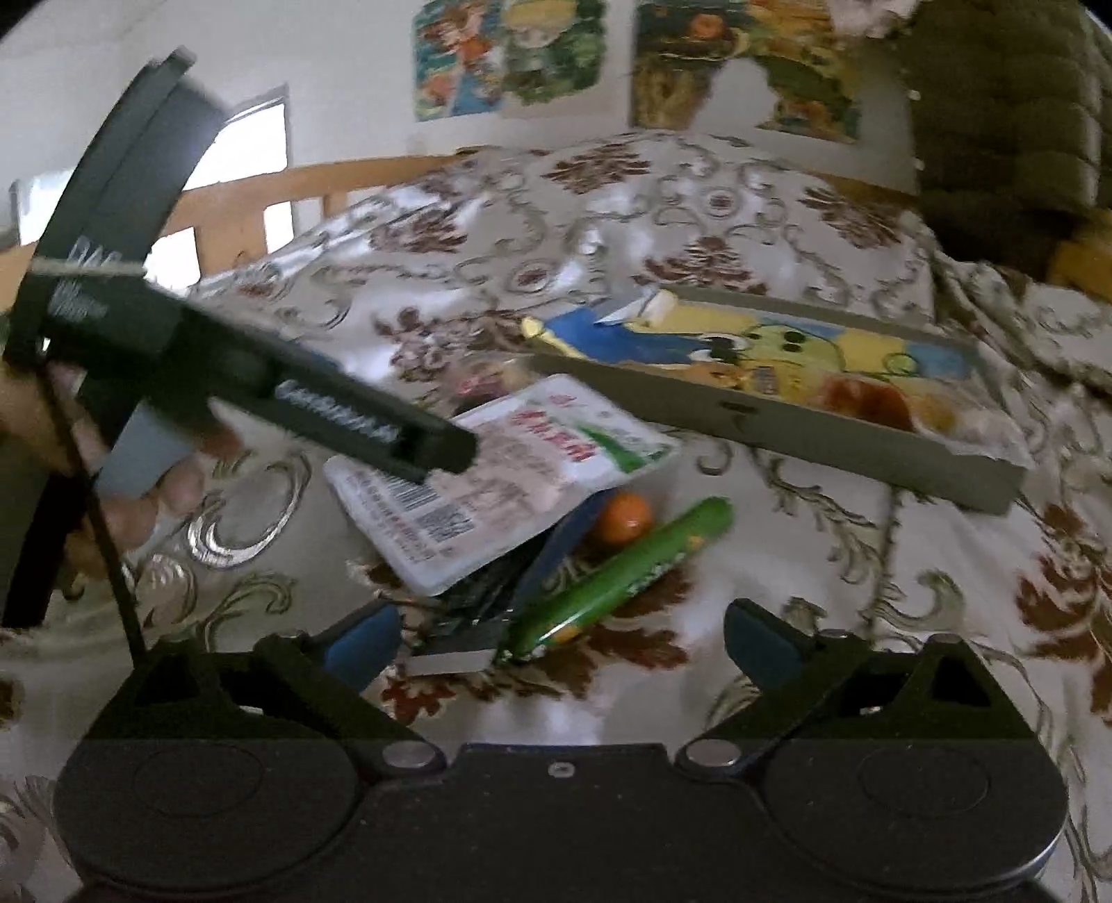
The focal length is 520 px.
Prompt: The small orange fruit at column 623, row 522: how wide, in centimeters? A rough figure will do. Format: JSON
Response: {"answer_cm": 2}

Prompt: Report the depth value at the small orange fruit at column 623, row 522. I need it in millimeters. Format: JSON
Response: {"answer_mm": 233}

